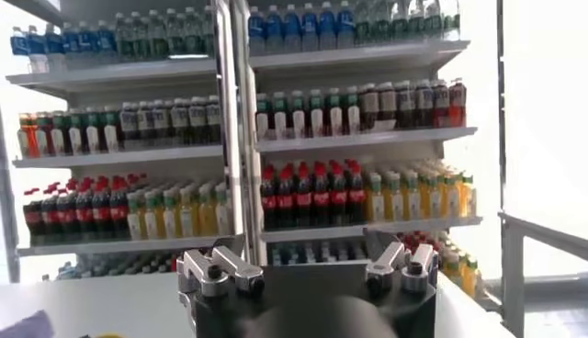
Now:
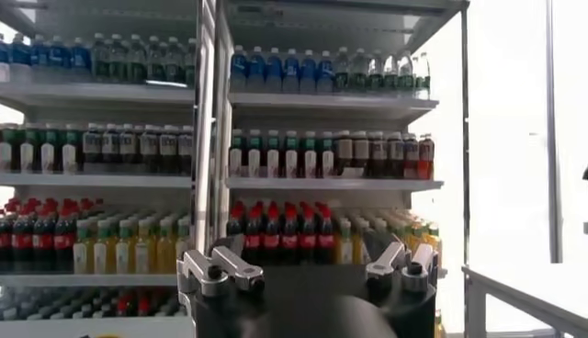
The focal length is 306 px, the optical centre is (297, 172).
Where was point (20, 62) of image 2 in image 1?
[55, 52]
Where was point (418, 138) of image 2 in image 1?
[448, 83]
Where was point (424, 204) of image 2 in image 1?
[456, 152]
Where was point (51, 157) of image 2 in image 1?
[96, 138]
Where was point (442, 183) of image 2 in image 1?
[475, 129]
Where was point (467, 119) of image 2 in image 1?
[502, 58]
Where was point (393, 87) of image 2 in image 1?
[419, 31]
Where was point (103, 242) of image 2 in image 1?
[152, 211]
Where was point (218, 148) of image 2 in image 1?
[244, 114]
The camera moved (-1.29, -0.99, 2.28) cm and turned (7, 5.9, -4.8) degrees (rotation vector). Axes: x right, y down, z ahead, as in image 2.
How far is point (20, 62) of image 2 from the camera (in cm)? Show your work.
Match in image 1: (55, 52)
Lens distortion: small
Corrected for the turn = (55, 52) rotated by (-7, -5.9, 4.8) degrees = (22, 63)
Shift in x = 22 − 20 = 2 px, too small to triangulate
Estimated depth ≈ 117.1 cm
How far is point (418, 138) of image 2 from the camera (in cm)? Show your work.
Match in image 1: (448, 83)
Lens distortion: small
Corrected for the turn = (448, 83) rotated by (-7, -5.9, 4.8) degrees = (412, 136)
Shift in x = 412 − 418 = -6 px, too small to triangulate
Estimated depth ≈ 128.3 cm
